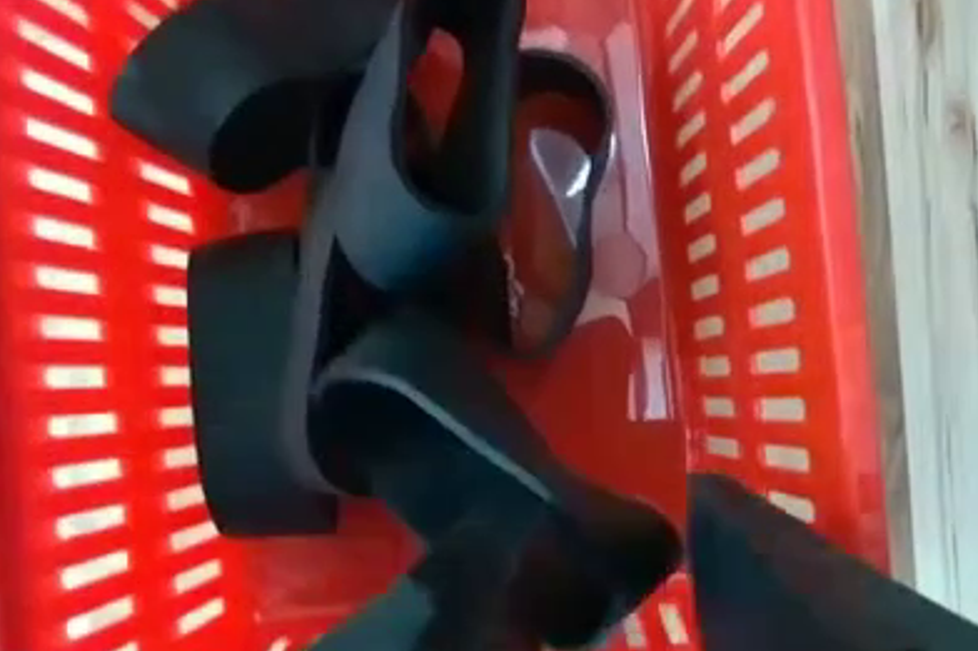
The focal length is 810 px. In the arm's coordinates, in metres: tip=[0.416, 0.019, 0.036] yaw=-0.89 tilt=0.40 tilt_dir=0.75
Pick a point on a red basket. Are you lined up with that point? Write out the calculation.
Red basket: at (106, 577)
Where the gripper would land: (626, 512)
Offset right in the picture ≈ -0.076 m
Offset up in the picture ≈ -0.011 m
Picture right, in the arm's axes = (cos(yaw), sin(yaw)) = (cos(-0.89), sin(-0.89)) = (0.629, -0.777)
Picture up, in the arm's axes = (-sin(yaw), cos(yaw)) = (0.777, 0.629)
Move = offset right * picture right + offset up * picture up = -0.076 * (0.629, -0.777) + (-0.011) * (0.777, 0.629) = (-0.056, 0.052) m
New position = tip + move = (0.416, 0.019) + (-0.056, 0.052) = (0.360, 0.071) m
Length of the move = sqrt((-0.056)^2 + 0.052^2) = 0.076 m
Lined up (within 0.02 m)? 0.076 >= 0.02, so no
